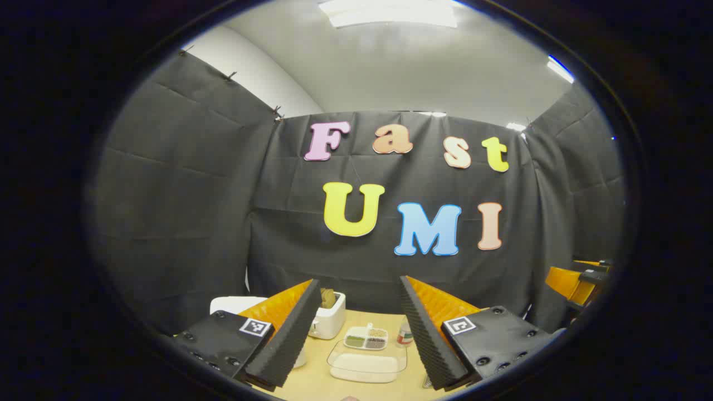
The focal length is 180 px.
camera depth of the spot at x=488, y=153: 35 in
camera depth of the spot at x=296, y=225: 41 in
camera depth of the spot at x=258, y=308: 4 in
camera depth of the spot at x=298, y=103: 79 in
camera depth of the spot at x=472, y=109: 74 in
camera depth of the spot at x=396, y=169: 40 in
